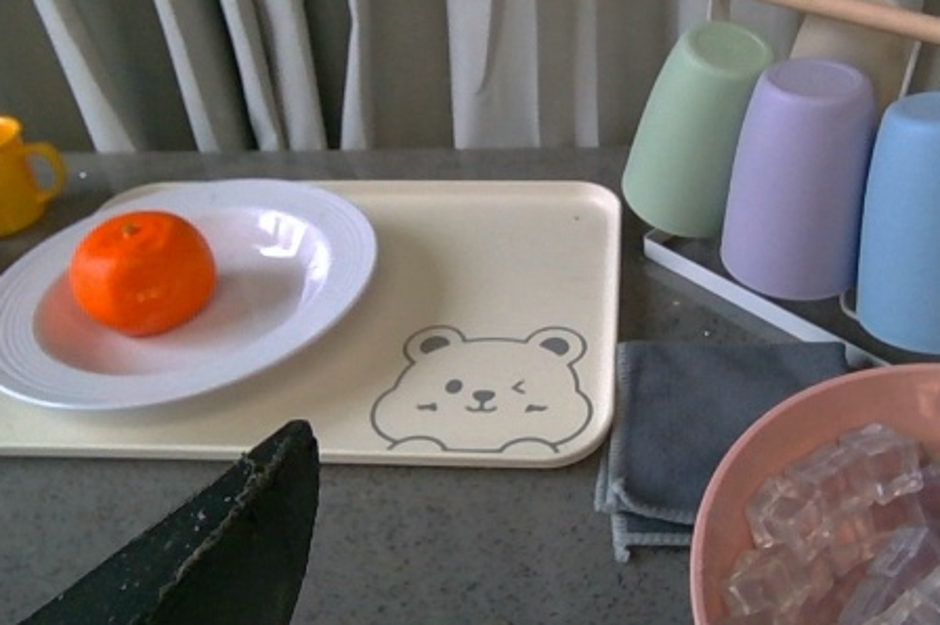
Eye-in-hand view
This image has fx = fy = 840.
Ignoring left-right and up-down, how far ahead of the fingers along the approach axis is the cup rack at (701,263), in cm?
roughly 39.6 centimetres
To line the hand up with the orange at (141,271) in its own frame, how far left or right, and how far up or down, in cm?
26.3 centimetres left; 16.7 centimetres down
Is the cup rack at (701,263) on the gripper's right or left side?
right
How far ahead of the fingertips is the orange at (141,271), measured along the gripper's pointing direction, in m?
roughly 0.322 metres
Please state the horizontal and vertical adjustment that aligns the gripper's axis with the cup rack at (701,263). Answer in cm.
5.9 centimetres right; 20.4 centimetres down
